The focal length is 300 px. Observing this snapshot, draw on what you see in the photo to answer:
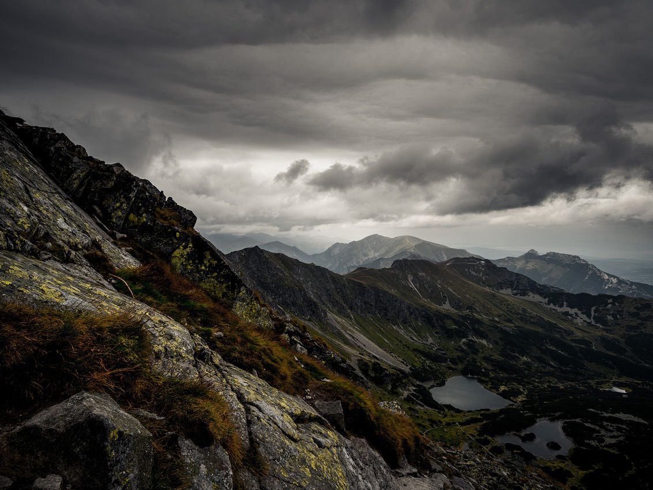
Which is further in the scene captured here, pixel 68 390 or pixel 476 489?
pixel 476 489

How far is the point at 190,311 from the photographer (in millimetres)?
15546

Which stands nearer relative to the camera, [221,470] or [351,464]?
[221,470]

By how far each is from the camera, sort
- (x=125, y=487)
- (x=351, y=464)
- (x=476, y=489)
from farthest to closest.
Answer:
(x=476, y=489), (x=351, y=464), (x=125, y=487)

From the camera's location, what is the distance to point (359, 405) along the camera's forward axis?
16.6 meters

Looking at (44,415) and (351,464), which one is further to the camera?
(351,464)

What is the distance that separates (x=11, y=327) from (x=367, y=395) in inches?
685

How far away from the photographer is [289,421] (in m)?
10.8

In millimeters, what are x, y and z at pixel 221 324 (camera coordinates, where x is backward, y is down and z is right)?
(-15462, 4160, -5475)

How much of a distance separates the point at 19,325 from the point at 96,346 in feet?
4.30

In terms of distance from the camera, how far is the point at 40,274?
8279mm

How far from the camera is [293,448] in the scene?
972cm

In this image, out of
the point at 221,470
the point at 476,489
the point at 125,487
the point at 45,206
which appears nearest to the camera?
the point at 125,487

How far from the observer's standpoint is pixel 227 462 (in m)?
7.05

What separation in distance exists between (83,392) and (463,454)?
95.3m

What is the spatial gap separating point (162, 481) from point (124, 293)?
10013mm

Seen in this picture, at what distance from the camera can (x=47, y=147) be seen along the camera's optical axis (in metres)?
22.4

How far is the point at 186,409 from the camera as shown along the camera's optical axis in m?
6.96

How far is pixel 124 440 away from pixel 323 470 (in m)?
7.69

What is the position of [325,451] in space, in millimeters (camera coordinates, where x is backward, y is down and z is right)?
(-10997, 7698, -53)

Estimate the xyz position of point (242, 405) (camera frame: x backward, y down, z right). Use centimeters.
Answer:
(-963, 522, -275)

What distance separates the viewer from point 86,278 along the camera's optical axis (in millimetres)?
11601

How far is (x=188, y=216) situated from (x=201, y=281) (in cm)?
1247
